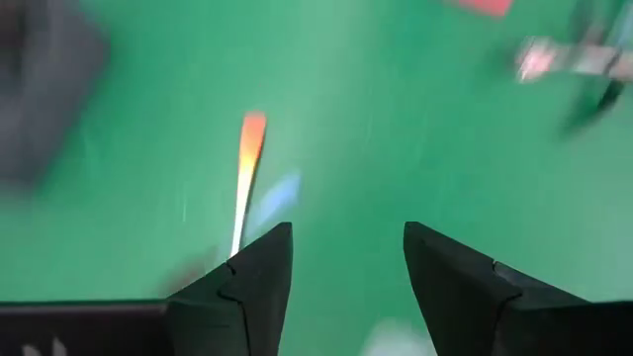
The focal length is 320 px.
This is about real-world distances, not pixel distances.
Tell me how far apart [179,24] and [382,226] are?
0.280 m

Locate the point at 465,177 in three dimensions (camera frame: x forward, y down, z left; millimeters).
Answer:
(298, -3, -136)

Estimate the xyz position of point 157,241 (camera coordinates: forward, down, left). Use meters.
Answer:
(0.284, 0.054, 0.144)

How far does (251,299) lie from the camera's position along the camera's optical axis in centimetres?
6.2

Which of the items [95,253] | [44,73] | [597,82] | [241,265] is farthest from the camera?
[597,82]

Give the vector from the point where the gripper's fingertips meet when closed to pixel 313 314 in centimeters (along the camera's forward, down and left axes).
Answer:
(16.8, 9.7, 1.6)

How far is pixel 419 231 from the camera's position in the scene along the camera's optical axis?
0.096 m

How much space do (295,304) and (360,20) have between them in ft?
0.917

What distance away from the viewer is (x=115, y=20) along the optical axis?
1.037 ft

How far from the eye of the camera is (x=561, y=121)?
12.14 inches

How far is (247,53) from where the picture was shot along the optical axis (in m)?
0.314

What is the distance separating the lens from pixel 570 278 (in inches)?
11.29

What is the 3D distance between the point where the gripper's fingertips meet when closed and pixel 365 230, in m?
0.184

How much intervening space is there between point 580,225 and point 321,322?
254 millimetres

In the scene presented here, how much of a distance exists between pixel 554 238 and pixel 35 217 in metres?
0.472

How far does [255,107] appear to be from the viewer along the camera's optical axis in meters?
0.306

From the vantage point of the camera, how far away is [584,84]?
1.031 feet

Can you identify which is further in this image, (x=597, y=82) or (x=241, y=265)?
(x=597, y=82)

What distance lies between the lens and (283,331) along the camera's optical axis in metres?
0.275

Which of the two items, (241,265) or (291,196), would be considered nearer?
(241,265)

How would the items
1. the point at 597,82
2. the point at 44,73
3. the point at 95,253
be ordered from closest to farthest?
the point at 44,73, the point at 95,253, the point at 597,82

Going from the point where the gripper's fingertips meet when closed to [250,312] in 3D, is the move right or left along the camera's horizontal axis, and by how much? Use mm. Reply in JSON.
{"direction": "left", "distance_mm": 24}

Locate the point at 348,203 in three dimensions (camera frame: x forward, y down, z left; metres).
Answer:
(0.293, 0.020, -0.026)

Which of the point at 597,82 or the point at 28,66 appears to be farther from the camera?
the point at 597,82

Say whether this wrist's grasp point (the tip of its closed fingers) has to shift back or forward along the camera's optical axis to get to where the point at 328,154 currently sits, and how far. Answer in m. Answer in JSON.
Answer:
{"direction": "forward", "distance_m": 0.190}

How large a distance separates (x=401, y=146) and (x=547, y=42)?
189mm

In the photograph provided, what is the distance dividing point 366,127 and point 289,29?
126 millimetres
